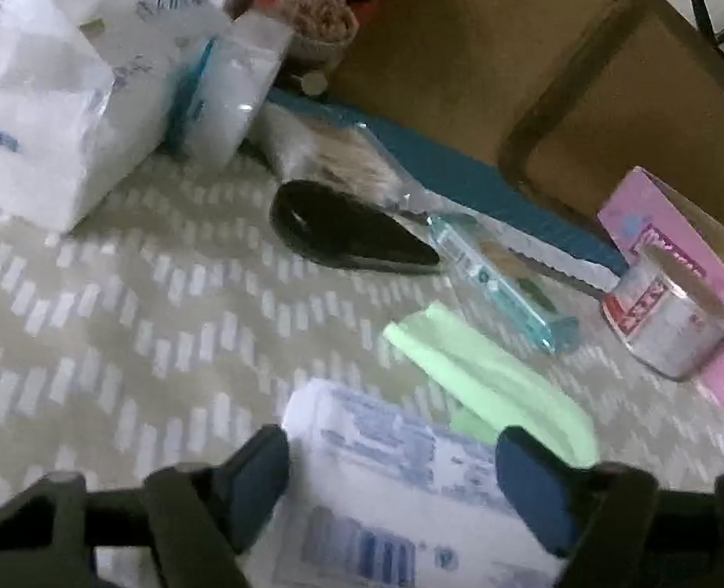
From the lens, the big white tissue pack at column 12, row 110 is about 0.15 metres away.
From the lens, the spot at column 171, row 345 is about 0.17 metres away.
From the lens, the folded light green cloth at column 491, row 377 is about 0.22 metres away.
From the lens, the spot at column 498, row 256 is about 0.32 metres away.
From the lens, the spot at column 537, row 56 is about 0.55 metres away.
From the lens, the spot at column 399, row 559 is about 0.13 metres away.
